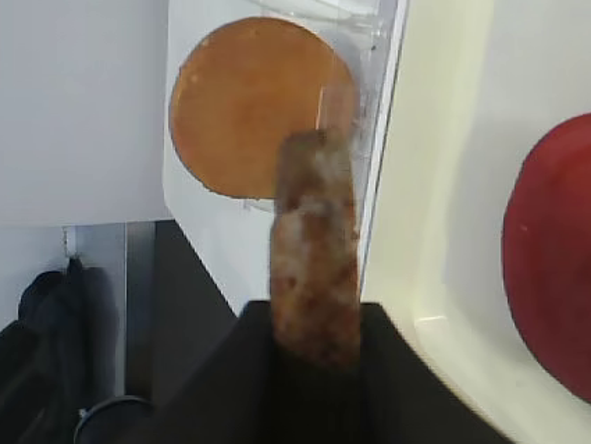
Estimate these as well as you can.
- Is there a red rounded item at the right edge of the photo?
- Yes, there is.
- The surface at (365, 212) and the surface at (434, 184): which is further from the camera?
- The surface at (365, 212)
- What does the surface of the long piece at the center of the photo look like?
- It is mottled with lighter and darker patches.
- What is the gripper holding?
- It seems to be holding a long, brown piece that looks like food.
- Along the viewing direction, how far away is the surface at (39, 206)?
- 80.0 cm
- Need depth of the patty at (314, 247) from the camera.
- 10.0 cm
